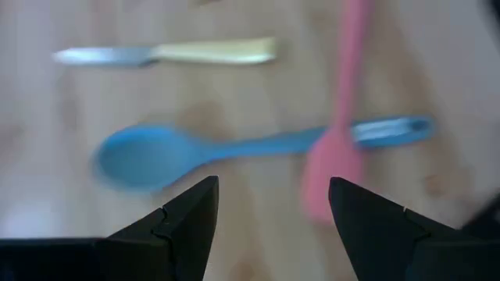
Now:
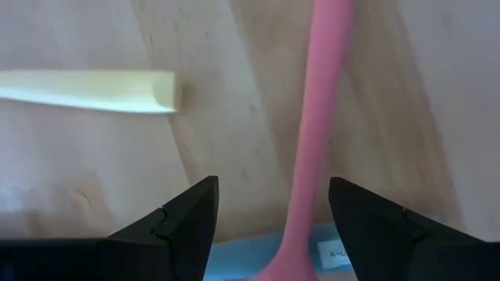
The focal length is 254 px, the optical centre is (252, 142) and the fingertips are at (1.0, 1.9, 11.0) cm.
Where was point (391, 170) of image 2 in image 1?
[394, 94]
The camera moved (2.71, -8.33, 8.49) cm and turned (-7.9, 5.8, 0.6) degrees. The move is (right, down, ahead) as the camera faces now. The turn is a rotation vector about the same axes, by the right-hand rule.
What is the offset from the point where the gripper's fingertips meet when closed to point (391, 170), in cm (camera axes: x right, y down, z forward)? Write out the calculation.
Same point in image 1: (394, 94)
Lens distortion: small
Corrected for the turn = (394, 94) rotated by (7.9, -5.8, -0.6) degrees = (366, 59)
Parallax in y = 59 - 170 = -111 px
Pixels from centre = 59 - 142 = -83 px
Depth = (focal length * move down - pixels from centre * move ahead) / parallax = (254 * (-8.33) - (-83) * 8.49) / (-111) = (-2115.82 - (-704.67)) / (-111) = -1411.15 / (-111) = 12.7 cm
Right of the camera = (x - centre x) * depth / focal length = (391 - 252) * 12.7 / 254 = 7.0 cm
Down from the camera = (y - centre y) * depth / focal length = (170 - 142) * 12.7 / 254 = 1.4 cm
From the fingertips = (right, down, depth) - fingertips = (7.0, 1.4, 12.7) - (1.0, 1.9, 11.0) = (6.0, -0.5, 1.7) cm
Between the fingers? no
